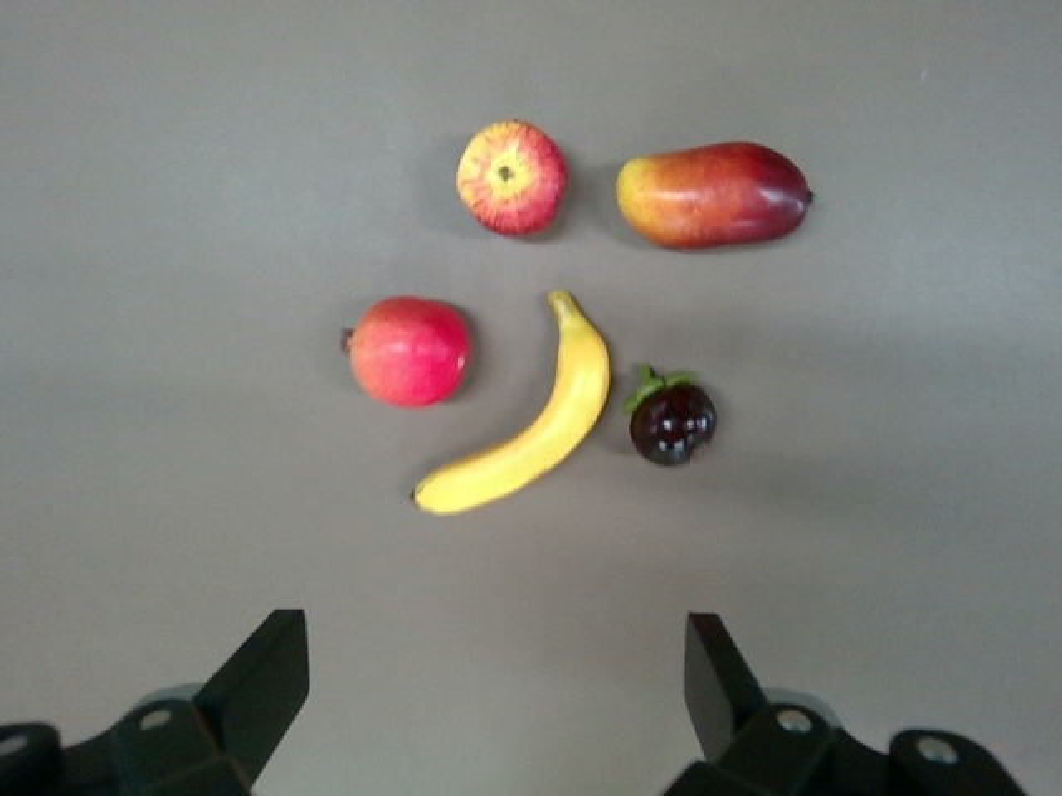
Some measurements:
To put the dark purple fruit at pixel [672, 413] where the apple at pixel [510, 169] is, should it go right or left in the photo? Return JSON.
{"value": "left"}
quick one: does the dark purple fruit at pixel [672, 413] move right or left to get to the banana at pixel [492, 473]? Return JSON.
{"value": "left"}
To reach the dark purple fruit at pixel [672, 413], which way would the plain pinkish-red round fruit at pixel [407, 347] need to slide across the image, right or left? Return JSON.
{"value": "right"}
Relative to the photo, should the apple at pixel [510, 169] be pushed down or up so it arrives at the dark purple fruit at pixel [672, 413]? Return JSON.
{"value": "down"}
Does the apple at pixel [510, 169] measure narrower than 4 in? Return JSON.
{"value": true}
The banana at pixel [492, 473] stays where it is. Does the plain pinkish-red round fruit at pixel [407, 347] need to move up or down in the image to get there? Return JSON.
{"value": "down"}
